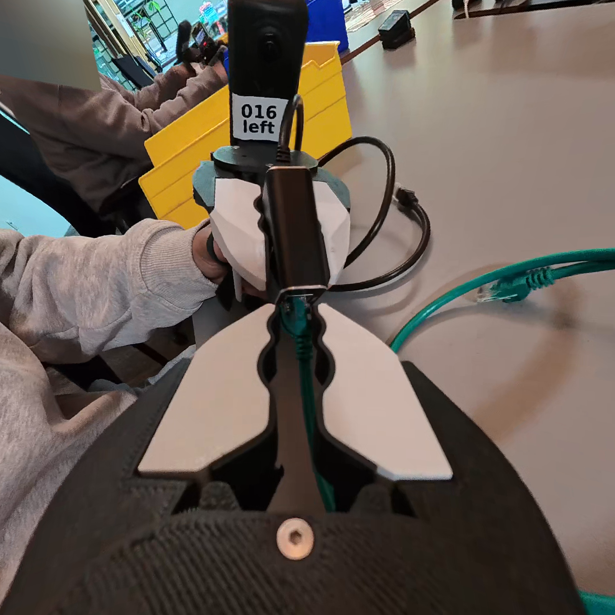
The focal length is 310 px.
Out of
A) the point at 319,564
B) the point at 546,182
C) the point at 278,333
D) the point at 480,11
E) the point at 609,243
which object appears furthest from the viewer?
the point at 480,11

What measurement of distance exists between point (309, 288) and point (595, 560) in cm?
15.0

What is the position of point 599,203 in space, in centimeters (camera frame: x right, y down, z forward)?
(19.3, -6.8, 21.8)

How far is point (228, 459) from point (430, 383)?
0.058 meters

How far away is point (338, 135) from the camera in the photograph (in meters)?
0.433

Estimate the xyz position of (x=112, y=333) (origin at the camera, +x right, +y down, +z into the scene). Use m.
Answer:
(-0.214, 0.029, 0.331)

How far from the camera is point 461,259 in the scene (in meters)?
0.234

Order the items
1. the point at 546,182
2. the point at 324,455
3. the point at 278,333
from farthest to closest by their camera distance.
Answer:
the point at 546,182 > the point at 278,333 > the point at 324,455

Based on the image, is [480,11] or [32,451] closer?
[32,451]

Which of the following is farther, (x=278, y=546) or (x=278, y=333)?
(x=278, y=333)

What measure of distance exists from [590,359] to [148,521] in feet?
0.664

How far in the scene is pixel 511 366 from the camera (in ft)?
0.564

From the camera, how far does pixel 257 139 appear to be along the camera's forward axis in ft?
0.782

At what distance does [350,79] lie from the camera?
61.9 cm

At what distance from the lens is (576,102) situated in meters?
0.296

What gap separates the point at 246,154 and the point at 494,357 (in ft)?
0.679

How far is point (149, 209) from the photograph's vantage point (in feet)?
3.381

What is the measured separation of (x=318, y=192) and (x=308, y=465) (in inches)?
6.53

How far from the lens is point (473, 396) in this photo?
0.555 feet

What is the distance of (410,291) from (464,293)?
3.8 cm

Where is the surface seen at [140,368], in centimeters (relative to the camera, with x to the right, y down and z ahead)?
(-84.9, 31.5, 151.9)

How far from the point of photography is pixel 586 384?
6.03 inches

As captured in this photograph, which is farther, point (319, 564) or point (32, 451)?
point (32, 451)
